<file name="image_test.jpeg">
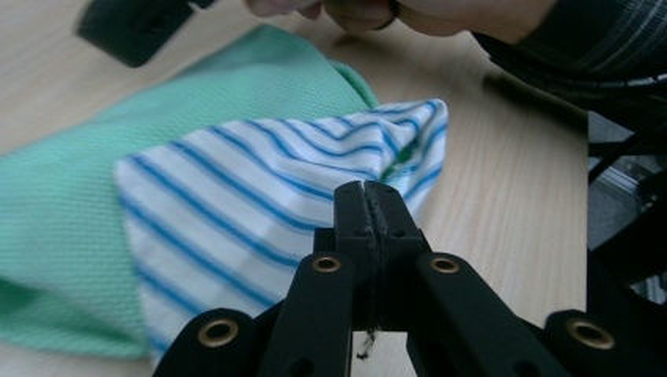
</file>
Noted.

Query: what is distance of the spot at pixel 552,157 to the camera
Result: 0.227 m
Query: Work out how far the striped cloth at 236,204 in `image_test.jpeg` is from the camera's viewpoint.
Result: 0.113 m
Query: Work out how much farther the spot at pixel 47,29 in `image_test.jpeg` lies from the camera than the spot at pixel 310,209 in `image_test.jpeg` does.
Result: 0.047 m
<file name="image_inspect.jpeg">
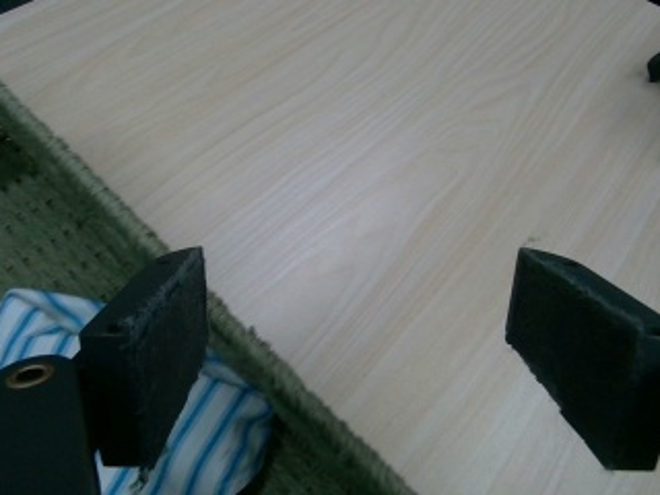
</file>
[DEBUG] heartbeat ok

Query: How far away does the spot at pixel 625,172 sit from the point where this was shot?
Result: 0.346 m
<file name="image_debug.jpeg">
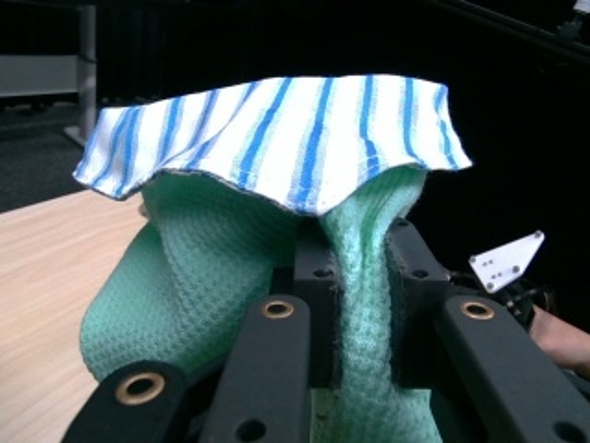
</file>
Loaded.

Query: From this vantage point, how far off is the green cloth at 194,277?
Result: 0.105 m
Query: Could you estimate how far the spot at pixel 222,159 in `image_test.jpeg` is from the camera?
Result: 0.121 m
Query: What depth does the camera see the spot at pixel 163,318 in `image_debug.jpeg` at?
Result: 0.107 m
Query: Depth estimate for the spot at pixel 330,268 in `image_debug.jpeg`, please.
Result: 0.082 m
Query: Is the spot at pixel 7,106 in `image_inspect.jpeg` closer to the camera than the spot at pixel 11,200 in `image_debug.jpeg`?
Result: yes
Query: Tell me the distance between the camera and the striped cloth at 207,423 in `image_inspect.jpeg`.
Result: 0.194 m
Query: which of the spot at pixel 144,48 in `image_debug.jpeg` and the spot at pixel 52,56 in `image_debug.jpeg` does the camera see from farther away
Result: the spot at pixel 144,48 in `image_debug.jpeg`
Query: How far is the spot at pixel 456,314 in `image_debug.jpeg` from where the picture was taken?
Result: 0.068 m
